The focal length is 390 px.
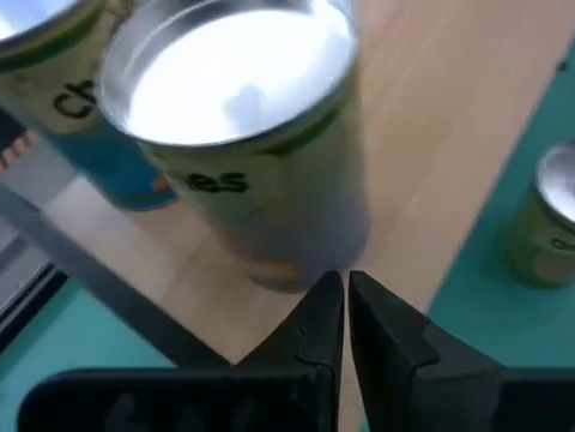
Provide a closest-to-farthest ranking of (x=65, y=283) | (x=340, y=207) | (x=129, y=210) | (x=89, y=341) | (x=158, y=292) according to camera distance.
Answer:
(x=340, y=207) → (x=158, y=292) → (x=129, y=210) → (x=89, y=341) → (x=65, y=283)

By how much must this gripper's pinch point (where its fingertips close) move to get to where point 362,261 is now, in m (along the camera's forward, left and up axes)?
(0.058, -0.016, 0.001)

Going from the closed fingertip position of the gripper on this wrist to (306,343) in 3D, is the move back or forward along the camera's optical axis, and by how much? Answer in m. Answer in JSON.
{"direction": "back", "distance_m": 0.044}

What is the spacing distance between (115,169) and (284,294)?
0.305ft

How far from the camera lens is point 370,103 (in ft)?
0.691

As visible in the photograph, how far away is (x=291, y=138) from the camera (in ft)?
0.279

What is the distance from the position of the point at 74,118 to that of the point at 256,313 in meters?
0.103

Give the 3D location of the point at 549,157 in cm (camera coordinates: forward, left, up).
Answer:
(22.8, -16.1, 3.6)

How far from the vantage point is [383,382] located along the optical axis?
7.0 cm

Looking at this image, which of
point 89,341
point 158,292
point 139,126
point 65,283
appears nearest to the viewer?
point 139,126

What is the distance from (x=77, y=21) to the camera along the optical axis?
0.125 m

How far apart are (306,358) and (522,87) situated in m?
0.203

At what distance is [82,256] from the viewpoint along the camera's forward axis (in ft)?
0.525

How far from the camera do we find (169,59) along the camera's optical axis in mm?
102

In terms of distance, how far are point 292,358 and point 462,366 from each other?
0.026 m

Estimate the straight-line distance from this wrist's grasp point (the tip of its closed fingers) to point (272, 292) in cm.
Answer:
6.4

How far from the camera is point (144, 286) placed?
181mm

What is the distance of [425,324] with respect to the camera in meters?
0.071

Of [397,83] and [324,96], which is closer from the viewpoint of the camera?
[324,96]

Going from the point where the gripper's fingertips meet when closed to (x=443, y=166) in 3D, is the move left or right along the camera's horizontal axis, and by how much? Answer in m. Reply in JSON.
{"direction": "right", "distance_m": 0.059}

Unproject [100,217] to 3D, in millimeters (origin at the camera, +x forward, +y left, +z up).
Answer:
(206, 97, -1)

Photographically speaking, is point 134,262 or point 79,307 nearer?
point 134,262

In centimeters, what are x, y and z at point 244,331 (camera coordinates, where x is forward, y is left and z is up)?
(16.1, 1.7, -4.8)

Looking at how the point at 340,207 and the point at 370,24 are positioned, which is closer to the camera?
the point at 340,207

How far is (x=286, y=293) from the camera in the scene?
6.49 inches

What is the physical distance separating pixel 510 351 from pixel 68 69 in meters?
0.303

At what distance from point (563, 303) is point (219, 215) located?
0.283 m
